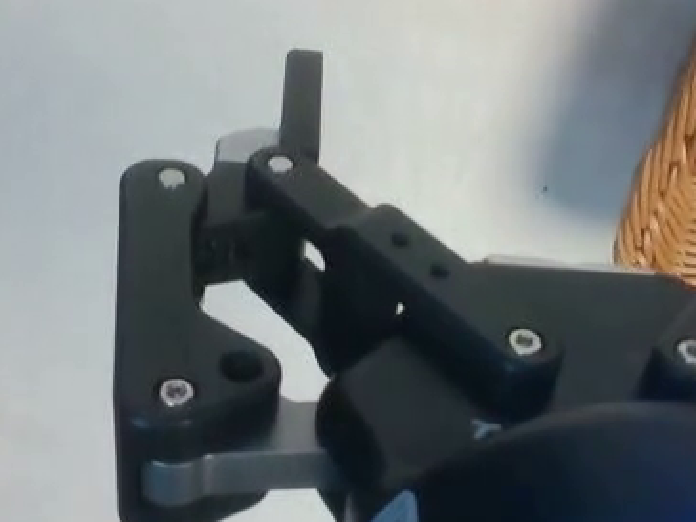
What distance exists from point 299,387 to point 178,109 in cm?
16.5

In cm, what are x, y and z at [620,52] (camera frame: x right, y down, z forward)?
(10.0, -7.6, 42.3)

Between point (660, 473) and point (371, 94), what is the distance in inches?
13.29

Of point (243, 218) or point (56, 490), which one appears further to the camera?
point (56, 490)

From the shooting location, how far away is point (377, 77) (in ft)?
1.420

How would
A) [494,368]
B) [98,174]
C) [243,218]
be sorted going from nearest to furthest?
1. [494,368]
2. [243,218]
3. [98,174]

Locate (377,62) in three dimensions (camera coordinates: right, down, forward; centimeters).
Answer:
(1.1, -7.3, 42.8)

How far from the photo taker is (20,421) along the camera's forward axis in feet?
1.885

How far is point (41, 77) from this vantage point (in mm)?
435

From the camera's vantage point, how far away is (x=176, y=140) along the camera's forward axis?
0.454 m

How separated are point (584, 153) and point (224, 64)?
14.4 cm

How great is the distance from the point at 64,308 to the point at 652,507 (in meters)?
0.439

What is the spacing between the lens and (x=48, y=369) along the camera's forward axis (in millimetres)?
548

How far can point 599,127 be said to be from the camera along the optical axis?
1.467ft

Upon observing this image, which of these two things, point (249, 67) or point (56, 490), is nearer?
point (249, 67)

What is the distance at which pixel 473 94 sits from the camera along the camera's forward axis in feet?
1.436

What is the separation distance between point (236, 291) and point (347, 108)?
112mm

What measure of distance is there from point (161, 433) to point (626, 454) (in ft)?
0.178

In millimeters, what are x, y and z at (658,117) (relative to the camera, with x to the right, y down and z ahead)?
(119, -55, 443)

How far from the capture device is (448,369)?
0.469ft

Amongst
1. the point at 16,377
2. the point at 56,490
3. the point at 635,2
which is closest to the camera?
the point at 635,2

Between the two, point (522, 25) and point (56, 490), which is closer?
point (522, 25)

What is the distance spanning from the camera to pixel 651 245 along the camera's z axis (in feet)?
1.328
